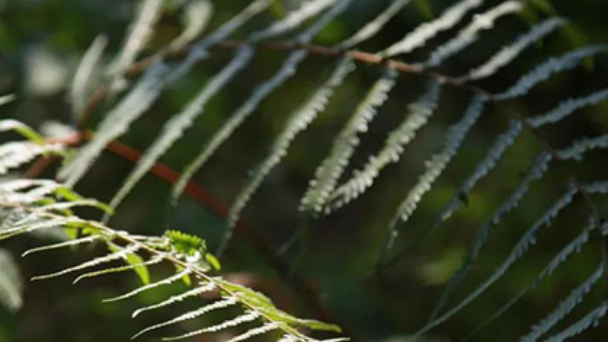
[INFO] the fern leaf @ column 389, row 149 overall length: 10 cm
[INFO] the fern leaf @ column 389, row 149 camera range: 92 cm
